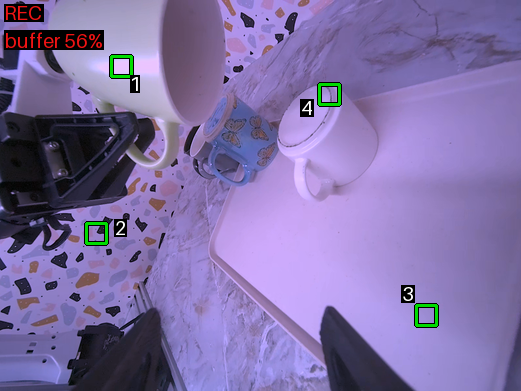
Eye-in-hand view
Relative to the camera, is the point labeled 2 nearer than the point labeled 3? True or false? false
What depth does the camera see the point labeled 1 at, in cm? ~11.9 centimetres
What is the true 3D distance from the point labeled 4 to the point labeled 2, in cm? ~74.5 centimetres
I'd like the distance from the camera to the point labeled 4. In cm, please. ~21.9 centimetres
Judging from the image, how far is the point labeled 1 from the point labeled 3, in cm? ~26.0 centimetres
